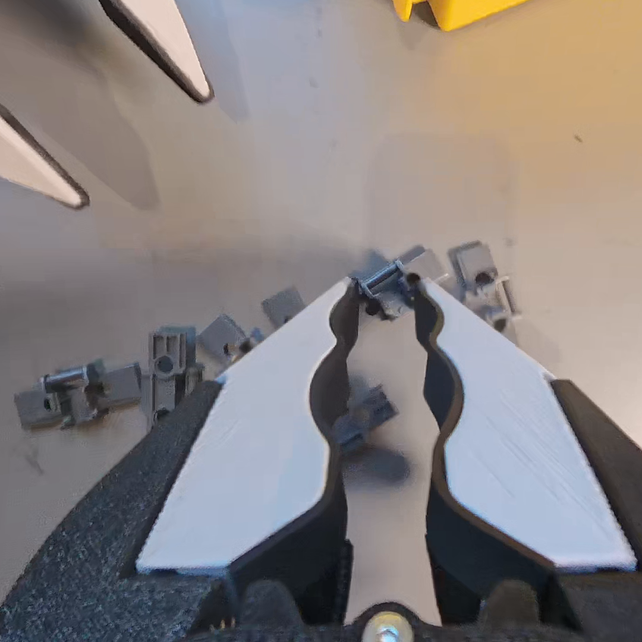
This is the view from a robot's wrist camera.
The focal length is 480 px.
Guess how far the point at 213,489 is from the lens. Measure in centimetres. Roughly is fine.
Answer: 8 cm from the camera.
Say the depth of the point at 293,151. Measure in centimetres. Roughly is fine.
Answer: It's 16 cm away.
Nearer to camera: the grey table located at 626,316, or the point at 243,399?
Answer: Going with the point at 243,399.
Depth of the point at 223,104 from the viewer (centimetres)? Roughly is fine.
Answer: Roughly 17 cm.
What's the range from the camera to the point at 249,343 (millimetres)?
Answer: That's 158 mm.
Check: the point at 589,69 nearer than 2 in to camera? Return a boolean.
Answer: False
